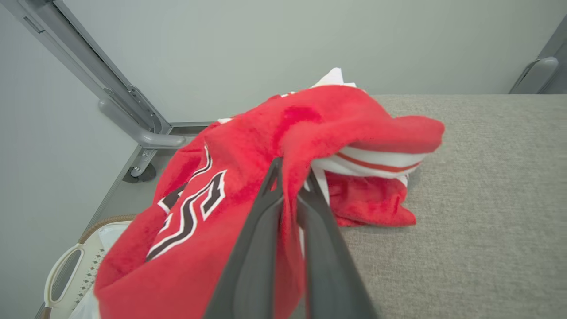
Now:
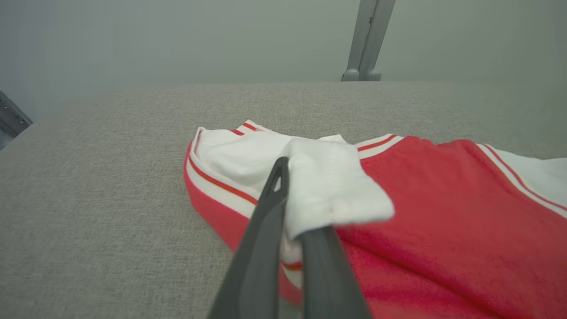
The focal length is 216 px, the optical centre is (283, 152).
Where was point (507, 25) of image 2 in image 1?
out of view
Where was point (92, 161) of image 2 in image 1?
[366, 250]
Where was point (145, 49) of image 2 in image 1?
[287, 40]
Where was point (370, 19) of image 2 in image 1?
out of view
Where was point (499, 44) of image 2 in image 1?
out of view
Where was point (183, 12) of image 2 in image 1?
out of view
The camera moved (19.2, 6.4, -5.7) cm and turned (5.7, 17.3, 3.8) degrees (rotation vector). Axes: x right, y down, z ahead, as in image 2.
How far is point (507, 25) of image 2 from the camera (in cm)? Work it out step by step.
Match in image 1: out of view, so can't triangulate
Estimated depth ≈ 48.3 cm
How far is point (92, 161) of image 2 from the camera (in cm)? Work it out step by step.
Match in image 1: (366, 250)
Lens distortion: too large to triangulate
Estimated depth ≈ 19.3 cm
